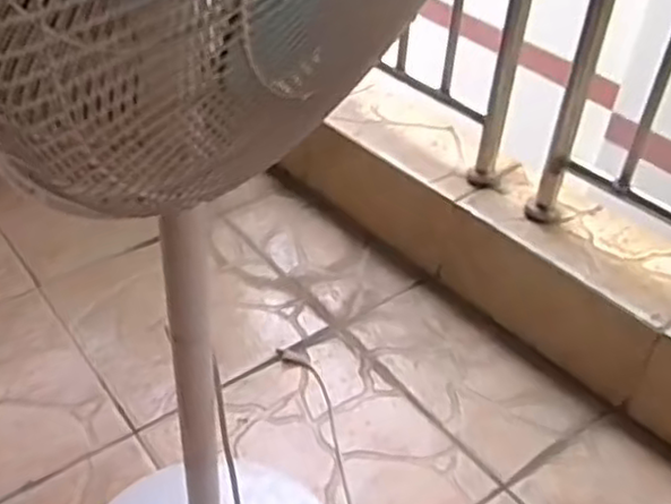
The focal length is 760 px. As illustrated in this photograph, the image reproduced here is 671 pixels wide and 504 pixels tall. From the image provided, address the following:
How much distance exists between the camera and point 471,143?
169.1cm

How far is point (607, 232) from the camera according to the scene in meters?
1.50

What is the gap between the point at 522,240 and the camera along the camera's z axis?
1.46 m

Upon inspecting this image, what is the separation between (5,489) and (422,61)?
3.827 ft

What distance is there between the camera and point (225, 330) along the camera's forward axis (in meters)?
1.53

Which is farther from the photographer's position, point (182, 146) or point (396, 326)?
point (396, 326)

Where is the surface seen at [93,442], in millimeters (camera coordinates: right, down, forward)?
(-417, 327, 1282)

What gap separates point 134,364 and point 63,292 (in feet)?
0.93

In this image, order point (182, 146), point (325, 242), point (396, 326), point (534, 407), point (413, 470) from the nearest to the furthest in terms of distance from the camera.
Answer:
point (182, 146) < point (413, 470) < point (534, 407) < point (396, 326) < point (325, 242)

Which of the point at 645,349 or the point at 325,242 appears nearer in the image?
the point at 645,349

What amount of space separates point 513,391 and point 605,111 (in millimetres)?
529

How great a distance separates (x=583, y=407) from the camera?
142.7 centimetres

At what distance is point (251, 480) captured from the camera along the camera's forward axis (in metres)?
1.20

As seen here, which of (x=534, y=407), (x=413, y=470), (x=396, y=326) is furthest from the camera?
(x=396, y=326)

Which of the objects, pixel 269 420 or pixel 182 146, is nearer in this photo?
pixel 182 146

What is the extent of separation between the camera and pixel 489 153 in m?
1.56

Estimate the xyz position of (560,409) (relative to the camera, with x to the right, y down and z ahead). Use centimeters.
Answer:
(40.9, 28.7, 140.9)

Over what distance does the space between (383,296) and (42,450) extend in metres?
0.75

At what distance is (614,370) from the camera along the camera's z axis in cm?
142.4

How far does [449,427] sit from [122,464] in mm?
573

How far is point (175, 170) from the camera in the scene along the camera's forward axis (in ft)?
1.14

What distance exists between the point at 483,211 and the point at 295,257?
0.45 metres

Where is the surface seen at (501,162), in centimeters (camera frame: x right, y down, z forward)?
(37.6, -20.3, 174.4)
